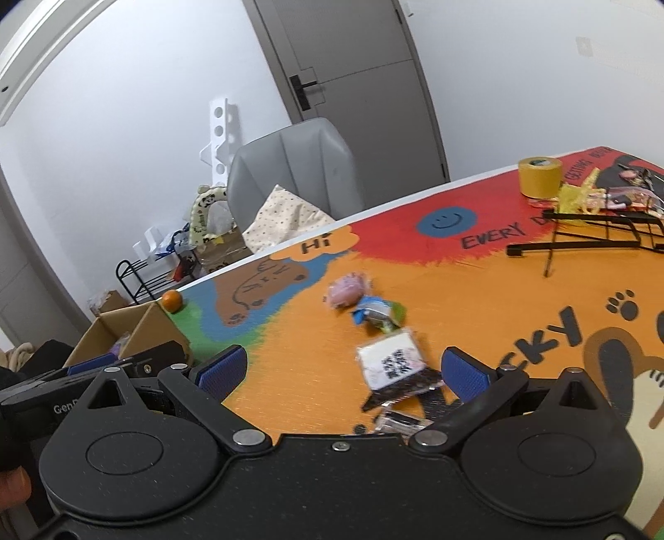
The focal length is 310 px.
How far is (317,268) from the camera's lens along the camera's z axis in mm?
456

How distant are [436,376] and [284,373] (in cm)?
16.0

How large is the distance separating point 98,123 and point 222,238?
1309 mm

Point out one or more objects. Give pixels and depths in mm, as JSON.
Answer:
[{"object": "white square snack packet", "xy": [390, 362], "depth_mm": 237}]

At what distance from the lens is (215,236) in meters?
1.66

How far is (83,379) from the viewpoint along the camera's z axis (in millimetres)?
107

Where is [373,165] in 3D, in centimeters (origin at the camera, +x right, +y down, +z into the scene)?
(20.6, -68.3, 187.1)

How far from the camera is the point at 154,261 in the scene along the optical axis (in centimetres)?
182.9

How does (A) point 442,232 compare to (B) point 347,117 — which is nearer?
(A) point 442,232

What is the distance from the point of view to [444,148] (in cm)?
179.5

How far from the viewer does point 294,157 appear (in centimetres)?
100.9

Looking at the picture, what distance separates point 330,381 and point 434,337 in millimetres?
108

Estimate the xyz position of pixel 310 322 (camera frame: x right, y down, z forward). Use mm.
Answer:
(-35, 56, 362)

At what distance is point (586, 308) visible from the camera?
232mm

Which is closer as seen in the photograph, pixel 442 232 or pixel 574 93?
pixel 442 232

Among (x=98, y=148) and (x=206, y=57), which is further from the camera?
(x=98, y=148)

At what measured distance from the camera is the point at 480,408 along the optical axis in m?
0.07

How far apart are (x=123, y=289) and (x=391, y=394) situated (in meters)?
2.68
